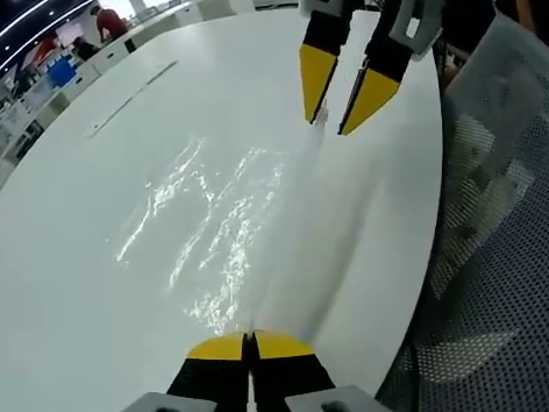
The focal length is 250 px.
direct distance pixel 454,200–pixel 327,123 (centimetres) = 16
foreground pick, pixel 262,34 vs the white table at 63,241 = white table at 63,241
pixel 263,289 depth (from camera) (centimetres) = 17
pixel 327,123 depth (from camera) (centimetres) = 26
